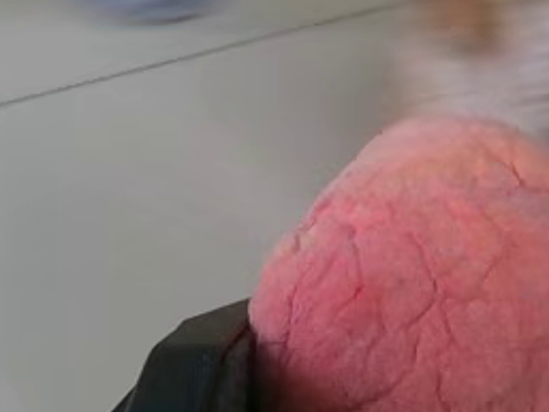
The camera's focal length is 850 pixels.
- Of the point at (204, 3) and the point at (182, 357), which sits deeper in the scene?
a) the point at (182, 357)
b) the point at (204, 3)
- b) the point at (204, 3)
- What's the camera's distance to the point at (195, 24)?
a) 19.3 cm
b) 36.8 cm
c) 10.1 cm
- b) 36.8 cm
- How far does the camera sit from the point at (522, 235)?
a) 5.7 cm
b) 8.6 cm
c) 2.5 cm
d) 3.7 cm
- b) 8.6 cm
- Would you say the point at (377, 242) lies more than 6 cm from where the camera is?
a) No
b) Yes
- b) Yes
